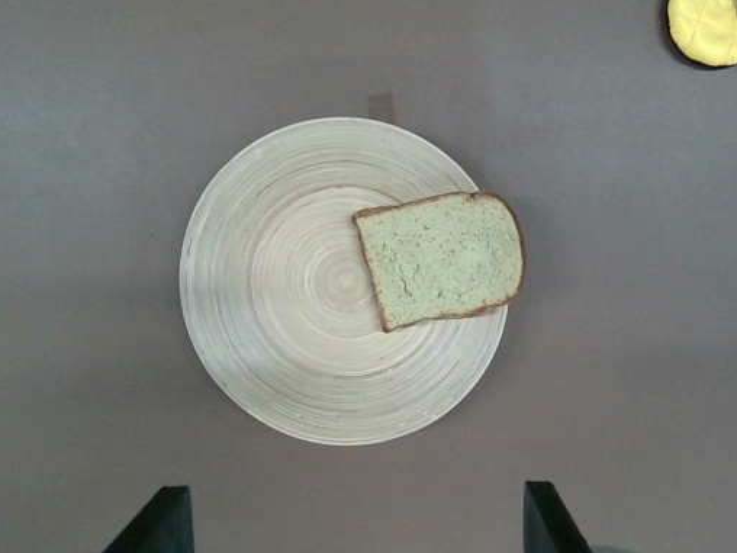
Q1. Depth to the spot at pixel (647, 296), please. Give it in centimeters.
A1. From where the picture was taken, the spot at pixel (647, 296) is about 53.0 cm away.

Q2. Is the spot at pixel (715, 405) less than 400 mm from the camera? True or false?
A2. False

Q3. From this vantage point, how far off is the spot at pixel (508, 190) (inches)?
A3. From the lens, the spot at pixel (508, 190) is about 20.8 in away.

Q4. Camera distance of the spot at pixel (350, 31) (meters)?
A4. From where the picture was taken, the spot at pixel (350, 31) is about 0.519 m away.

